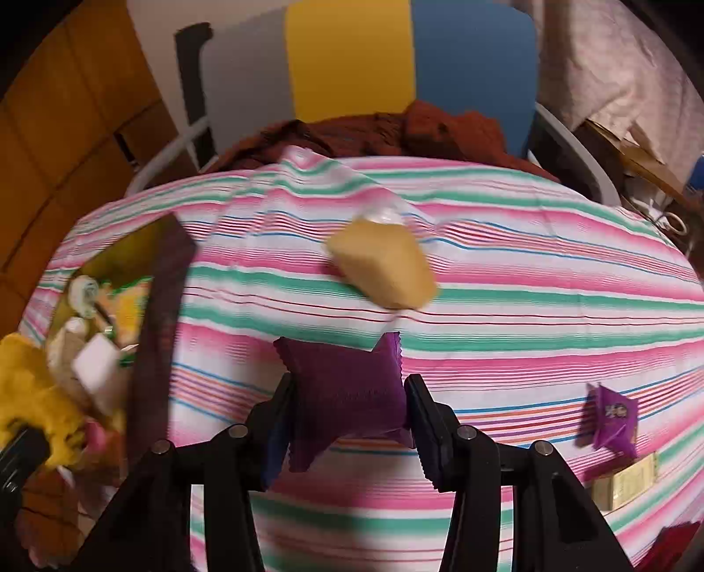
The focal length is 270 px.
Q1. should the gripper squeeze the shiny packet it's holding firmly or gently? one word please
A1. gently

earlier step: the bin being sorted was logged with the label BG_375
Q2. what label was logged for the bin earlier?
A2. the bin was logged as BG_375.

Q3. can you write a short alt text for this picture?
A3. a black two-fingered gripper holds a shiny purple packet over a table with a striped cloth.

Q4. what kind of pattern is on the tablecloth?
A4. pink, green, blue and white stripes

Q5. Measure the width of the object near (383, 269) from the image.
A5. 81mm

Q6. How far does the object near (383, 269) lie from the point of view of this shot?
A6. 167mm

